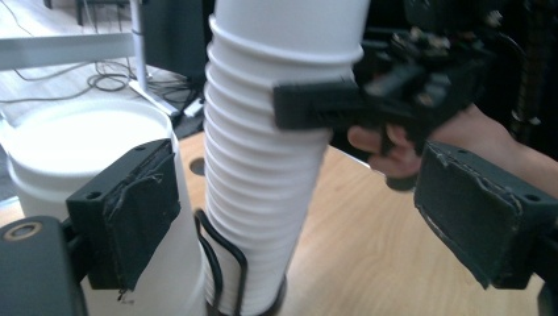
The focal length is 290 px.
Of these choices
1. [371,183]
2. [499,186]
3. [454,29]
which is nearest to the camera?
[499,186]

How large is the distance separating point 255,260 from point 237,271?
2.1 cm

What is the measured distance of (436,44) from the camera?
6.31 inches

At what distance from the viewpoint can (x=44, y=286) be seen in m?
0.047

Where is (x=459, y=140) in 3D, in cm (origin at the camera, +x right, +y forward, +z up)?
(12.2, 19.1, 1.2)

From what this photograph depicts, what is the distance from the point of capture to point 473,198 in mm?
76

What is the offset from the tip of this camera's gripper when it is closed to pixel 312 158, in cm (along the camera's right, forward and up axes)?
(1.2, 6.8, 0.7)

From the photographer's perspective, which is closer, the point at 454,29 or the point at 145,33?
the point at 454,29

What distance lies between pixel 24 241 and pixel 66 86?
2190 mm

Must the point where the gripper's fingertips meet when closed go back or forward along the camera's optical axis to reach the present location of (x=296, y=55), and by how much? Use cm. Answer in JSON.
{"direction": "forward", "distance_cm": 2.1}

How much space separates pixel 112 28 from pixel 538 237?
3.138 meters

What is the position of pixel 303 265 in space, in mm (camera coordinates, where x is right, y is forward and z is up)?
(31, 364, -137)

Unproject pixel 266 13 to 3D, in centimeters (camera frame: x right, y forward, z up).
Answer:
(-0.6, 13.0, 6.6)

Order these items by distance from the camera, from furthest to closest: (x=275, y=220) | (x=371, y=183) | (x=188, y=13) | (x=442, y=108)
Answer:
1. (x=188, y=13)
2. (x=371, y=183)
3. (x=275, y=220)
4. (x=442, y=108)

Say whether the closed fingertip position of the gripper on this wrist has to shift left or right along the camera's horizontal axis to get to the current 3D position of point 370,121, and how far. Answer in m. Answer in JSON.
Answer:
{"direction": "right", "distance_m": 0.034}

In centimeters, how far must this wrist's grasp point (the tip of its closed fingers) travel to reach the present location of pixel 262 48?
6.5

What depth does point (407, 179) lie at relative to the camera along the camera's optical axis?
8.59 inches

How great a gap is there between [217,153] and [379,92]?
0.338 ft

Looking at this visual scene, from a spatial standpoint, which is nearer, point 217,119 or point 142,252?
point 142,252

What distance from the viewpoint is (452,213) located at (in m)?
0.084

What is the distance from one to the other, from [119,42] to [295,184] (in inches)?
72.40

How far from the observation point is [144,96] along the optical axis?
6.022ft

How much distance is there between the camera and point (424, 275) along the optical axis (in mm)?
387

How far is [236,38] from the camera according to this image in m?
0.138

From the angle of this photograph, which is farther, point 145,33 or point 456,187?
point 145,33

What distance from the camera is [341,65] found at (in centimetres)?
14.6

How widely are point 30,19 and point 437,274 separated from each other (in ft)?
11.499
